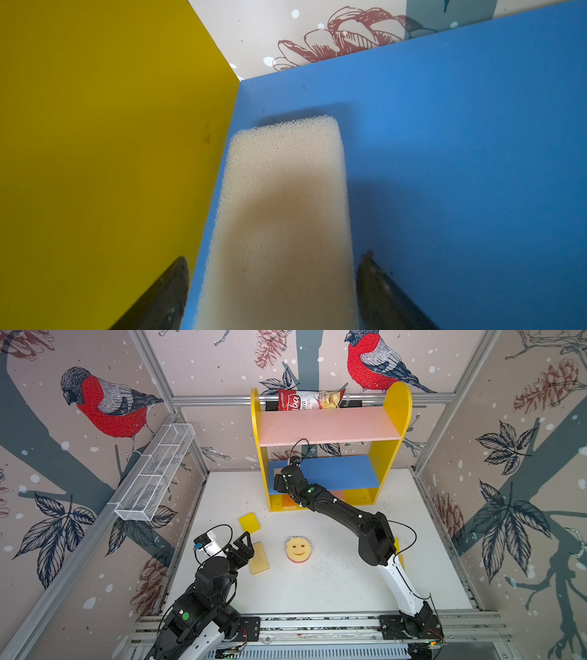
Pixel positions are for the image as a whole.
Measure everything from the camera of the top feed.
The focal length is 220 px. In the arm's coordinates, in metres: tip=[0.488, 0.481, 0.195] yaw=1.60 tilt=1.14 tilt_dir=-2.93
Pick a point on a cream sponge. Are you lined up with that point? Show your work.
Cream sponge: pixel (286, 202)
Spot straight below the gripper: (276, 268)
Gap right in the image: about 0.007 m
Gap up in the image: about 0.028 m
Image right, in the arm's axes = (cos(yaw), sin(yaw)) = (cos(1.60), sin(1.60)) = (-0.029, 1.000)
Image up, in the arm's axes = (-sin(yaw), cos(yaw)) = (-1.000, -0.029)
Move = gap right * image right + gap up * image up = 0.007 * (-0.029, 1.000) + 0.028 * (-1.000, -0.029) = (-0.028, 0.006) m
Goal = tip + move = (0.488, 0.481) + (-0.028, 0.006) = (0.460, 0.487) m
Length of the move = sqrt((-0.028)^2 + 0.006^2) = 0.029 m
Lined up (within 0.02 m)? 0.029 >= 0.02, so no
